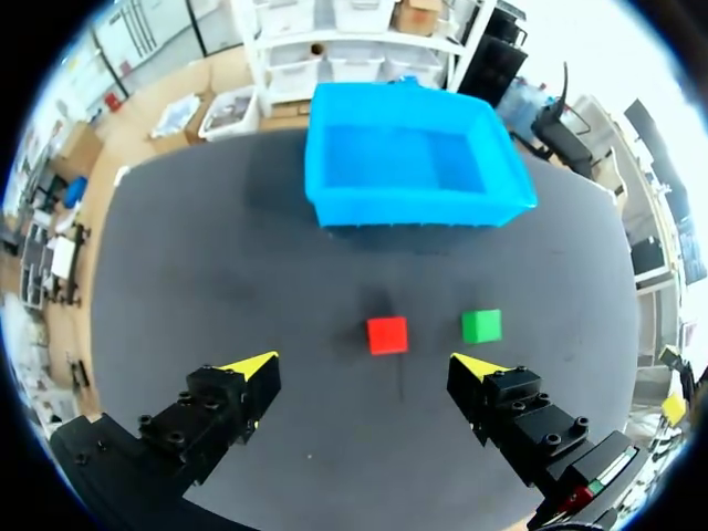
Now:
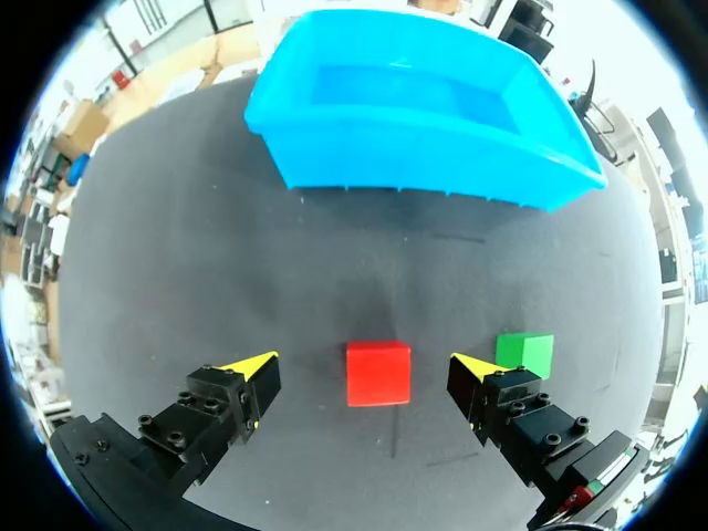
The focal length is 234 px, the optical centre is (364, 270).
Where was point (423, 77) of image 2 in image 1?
[405, 131]
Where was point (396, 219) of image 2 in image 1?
[390, 244]
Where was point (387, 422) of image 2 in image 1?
[394, 373]
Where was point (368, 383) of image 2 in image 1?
[382, 338]
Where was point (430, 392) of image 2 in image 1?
[420, 351]
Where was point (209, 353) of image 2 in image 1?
[270, 338]
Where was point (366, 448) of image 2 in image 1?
[382, 395]
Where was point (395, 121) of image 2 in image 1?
[389, 194]
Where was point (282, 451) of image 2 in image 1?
[324, 404]
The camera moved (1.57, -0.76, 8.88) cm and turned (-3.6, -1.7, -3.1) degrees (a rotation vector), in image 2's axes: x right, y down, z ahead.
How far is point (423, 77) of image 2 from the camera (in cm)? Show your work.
Match in image 1: (405, 131)
Lens distortion: too large to triangulate
Estimated depth ≈ 16.8 cm
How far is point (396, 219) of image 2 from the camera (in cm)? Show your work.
Match in image 1: (390, 244)
Lens distortion: small
Corrected for the turn = (390, 244) rotated by (3.6, 1.7, 3.1) degrees = (399, 231)
Parallax in y = 231 - 219 = 12 px
Pixels from centre = 231 - 270 = -39 px
Depth = (focal length · move down - pixels from centre · move ahead) / parallax = (234 · (-0.76) - (-39) · 8.88) / 12 = (-177.84 - (-346.32)) / 12 = 168.48 / 12 = 14.0 cm
